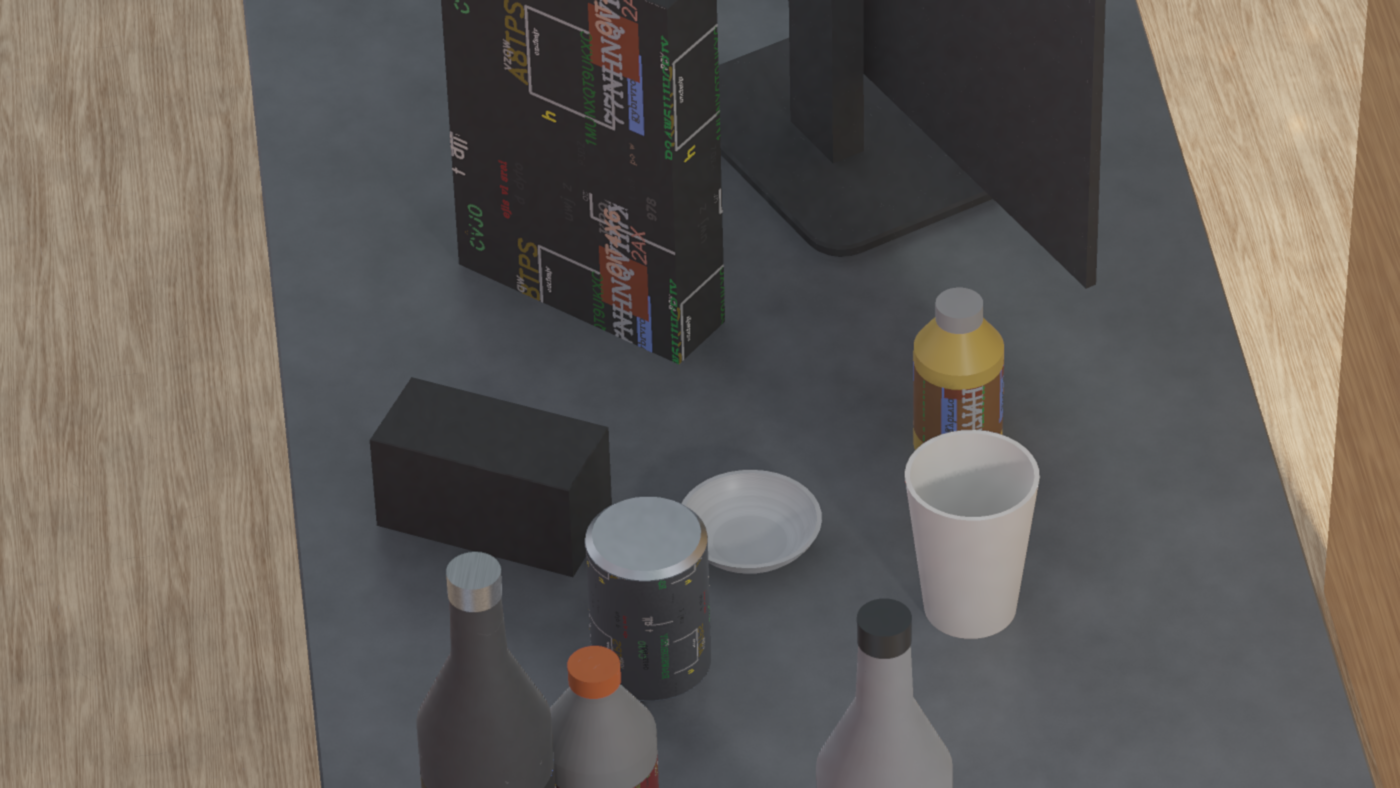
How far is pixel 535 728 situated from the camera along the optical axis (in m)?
3.028

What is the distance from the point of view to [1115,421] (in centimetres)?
350.2

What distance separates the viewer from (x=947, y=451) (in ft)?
10.939

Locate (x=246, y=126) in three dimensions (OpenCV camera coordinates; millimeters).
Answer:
(-420, -248, 5006)

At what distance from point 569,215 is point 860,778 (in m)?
0.666

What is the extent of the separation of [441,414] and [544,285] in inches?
8.25

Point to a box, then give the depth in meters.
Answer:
[490,475], 3.371 meters

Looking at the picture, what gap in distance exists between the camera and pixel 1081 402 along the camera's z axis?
3.516m

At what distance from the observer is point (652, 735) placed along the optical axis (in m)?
3.116

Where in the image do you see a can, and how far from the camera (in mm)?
(651,594), 3253 mm

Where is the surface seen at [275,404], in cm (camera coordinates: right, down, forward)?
(-37.0, 0.9, 471.4)

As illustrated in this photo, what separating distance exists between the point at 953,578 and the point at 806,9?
0.500 m

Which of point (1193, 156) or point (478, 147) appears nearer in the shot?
point (478, 147)

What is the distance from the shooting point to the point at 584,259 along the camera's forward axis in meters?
3.549

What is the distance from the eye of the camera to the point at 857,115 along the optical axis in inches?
144.72

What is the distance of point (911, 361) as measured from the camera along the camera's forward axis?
11.648 feet

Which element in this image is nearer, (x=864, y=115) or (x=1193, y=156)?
(x=864, y=115)

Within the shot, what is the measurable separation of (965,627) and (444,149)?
599mm

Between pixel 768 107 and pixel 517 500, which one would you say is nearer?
pixel 517 500
